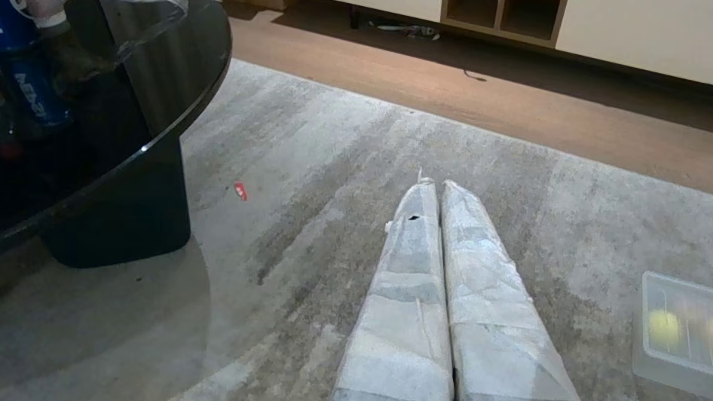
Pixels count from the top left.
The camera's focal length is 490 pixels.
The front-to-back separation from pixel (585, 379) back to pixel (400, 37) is 1.0 m.
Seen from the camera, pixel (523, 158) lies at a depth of 1.2 m.
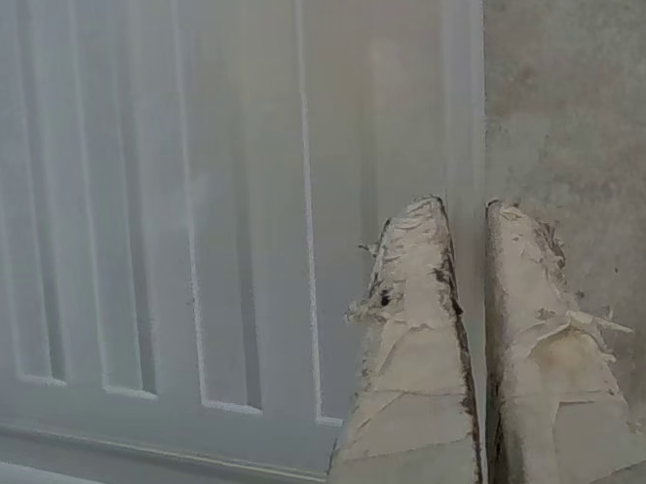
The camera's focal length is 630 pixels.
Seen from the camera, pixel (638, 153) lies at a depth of 0.6 m.
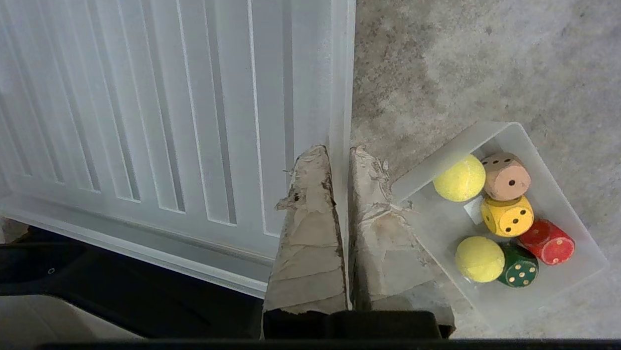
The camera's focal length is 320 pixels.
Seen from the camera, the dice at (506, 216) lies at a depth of 0.4 m.
